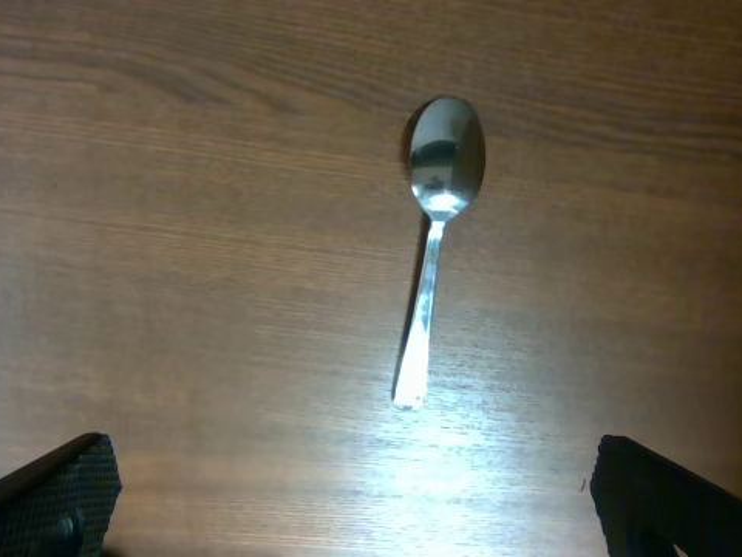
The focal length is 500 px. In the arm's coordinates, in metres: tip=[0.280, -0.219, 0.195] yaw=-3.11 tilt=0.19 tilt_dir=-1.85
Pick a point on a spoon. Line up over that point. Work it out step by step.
Spoon: at (449, 138)
Spot straight below the gripper: (330, 250)
Offset right in the picture ≈ 0.064 m
Offset up in the picture ≈ 0.063 m
Picture right, in the arm's axes = (cos(yaw), sin(yaw)) = (cos(-3.11), sin(-3.11)) = (-1.000, -0.032)
Picture up, in the arm's axes = (-sin(yaw), cos(yaw)) = (0.032, -1.000)
Move = offset right · picture right + offset up · picture up = 0.064 · (-1.000, -0.032) + 0.063 · (0.032, -1.000) = (-0.062, -0.065) m
Goal = tip + move = (0.280, -0.219) + (-0.062, -0.065) = (0.218, -0.284) m
Length of the move = √((-0.062)² + (-0.065)²) = 0.090 m
Lined up before the move (within 0.02 m)? 0.090 ≥ 0.02, so no
